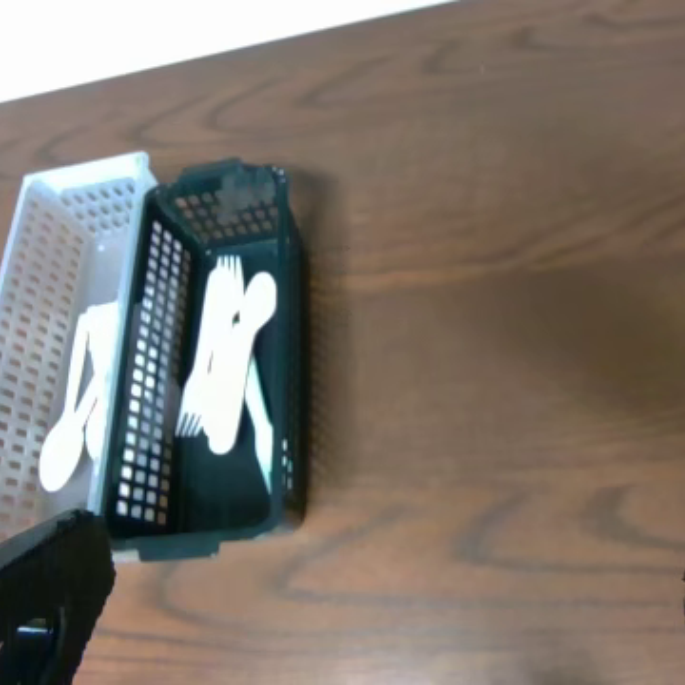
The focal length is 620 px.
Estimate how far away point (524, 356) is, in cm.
47.9
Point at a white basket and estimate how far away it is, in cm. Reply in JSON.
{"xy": [71, 240], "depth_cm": 58.1}
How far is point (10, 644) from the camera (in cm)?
7.5
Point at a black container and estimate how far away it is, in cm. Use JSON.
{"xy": [185, 501], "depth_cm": 48.2}
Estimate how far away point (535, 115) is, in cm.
57.3
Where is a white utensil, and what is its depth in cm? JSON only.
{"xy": [257, 307], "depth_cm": 52.7}
